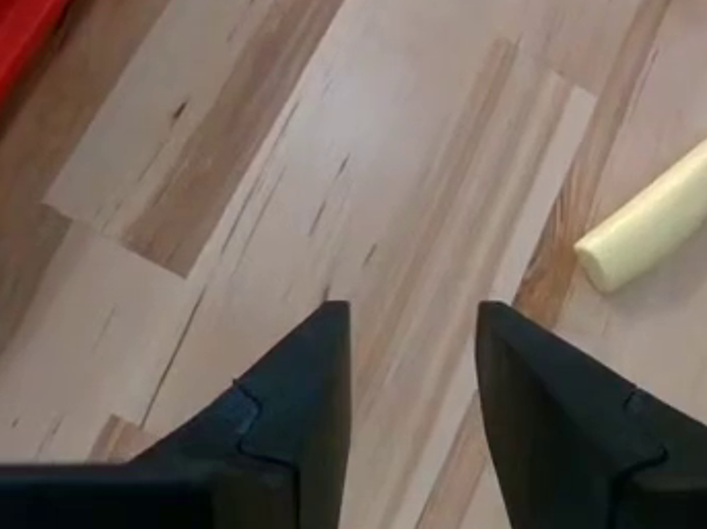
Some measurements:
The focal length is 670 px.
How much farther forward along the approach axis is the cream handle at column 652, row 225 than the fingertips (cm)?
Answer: 9.2 cm
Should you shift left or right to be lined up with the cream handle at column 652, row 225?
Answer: Right
